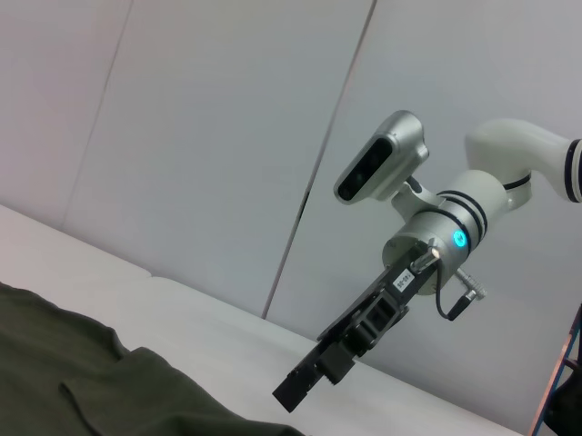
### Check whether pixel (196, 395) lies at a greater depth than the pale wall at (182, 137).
no

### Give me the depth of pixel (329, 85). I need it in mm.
roughly 833 mm

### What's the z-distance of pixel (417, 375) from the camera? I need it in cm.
roughly 78.9 cm

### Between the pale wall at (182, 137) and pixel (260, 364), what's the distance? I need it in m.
roughly 0.417 m

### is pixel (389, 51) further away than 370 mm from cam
yes

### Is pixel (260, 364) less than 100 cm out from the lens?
yes

